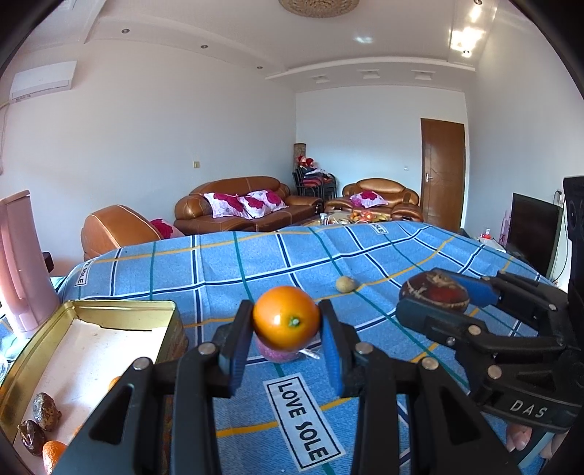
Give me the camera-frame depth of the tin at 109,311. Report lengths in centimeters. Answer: 21 cm
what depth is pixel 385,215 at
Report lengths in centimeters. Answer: 276 cm
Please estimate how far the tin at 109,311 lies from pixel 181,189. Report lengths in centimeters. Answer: 267 cm
